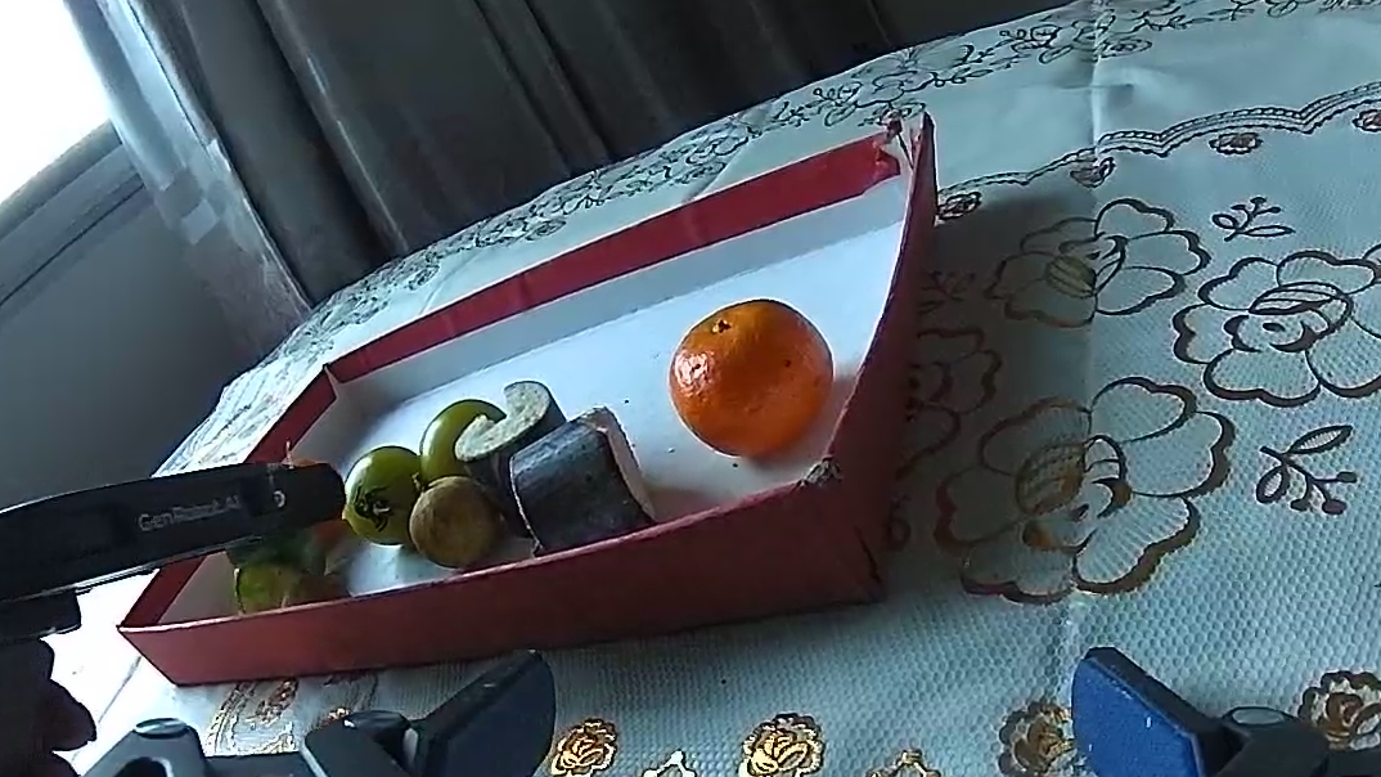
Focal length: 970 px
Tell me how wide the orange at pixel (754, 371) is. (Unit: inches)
1.7 in.
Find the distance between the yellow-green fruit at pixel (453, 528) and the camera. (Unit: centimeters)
27.7 cm.
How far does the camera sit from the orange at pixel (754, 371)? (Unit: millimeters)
248 mm.
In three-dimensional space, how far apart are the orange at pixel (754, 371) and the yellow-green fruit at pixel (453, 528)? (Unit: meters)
0.107 m.
